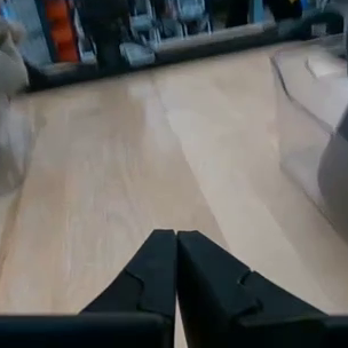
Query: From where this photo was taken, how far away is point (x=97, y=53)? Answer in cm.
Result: From the viewpoint of this photo, point (x=97, y=53) is 68.8 centimeters away.
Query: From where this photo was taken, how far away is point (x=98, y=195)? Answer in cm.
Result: From the viewpoint of this photo, point (x=98, y=195) is 37.7 centimeters away.
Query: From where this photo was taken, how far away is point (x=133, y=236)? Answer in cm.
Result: From the viewpoint of this photo, point (x=133, y=236) is 31.9 centimeters away.
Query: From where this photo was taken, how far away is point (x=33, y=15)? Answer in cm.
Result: From the viewpoint of this photo, point (x=33, y=15) is 258.1 centimeters away.
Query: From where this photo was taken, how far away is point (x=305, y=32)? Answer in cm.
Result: From the viewpoint of this photo, point (x=305, y=32) is 74.1 centimeters away.
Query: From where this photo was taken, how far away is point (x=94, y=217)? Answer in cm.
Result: From the viewpoint of this photo, point (x=94, y=217) is 34.6 centimeters away.
